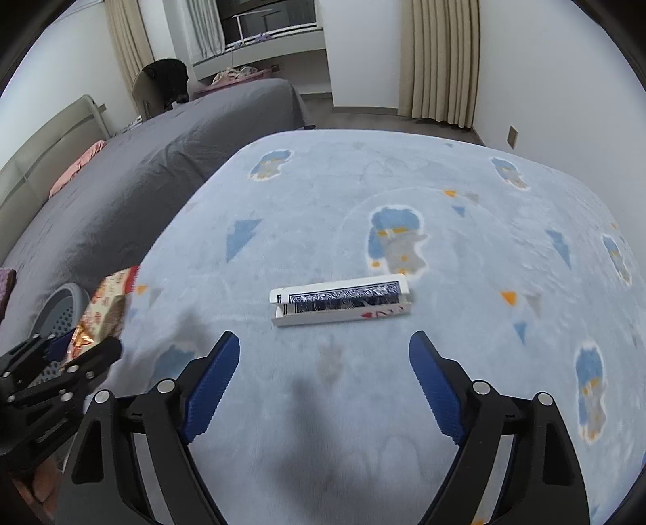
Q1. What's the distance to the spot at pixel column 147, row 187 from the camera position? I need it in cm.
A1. 43.5 cm

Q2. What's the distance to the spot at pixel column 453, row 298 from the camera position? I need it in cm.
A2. 16.7 cm

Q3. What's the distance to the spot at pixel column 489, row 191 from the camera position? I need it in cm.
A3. 23.8 cm

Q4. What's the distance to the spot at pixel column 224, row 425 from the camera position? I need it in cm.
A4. 13.1 cm

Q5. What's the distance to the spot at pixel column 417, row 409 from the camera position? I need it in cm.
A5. 12.6 cm

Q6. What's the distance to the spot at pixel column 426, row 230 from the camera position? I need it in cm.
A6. 20.9 cm

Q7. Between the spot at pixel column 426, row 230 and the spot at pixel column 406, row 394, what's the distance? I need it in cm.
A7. 14.3 cm

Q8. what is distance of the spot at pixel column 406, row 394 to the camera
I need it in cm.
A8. 13.3 cm

